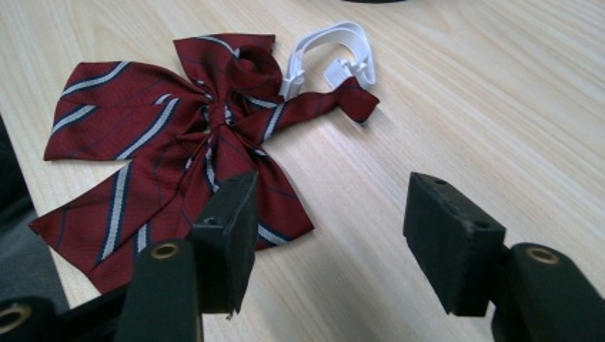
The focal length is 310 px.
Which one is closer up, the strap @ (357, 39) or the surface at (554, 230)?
Of the strap @ (357, 39) and the surface at (554, 230), nearest the camera position is the surface at (554, 230).

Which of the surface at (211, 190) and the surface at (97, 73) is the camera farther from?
In terms of distance to the camera, between the surface at (211, 190) and the surface at (97, 73) the larger belongs to the surface at (97, 73).

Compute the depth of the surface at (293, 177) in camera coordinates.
Measured from the camera, the surface at (293, 177) is 0.15 m away.

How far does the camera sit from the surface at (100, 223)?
The distance between the lens and the surface at (100, 223) is 0.14 m.

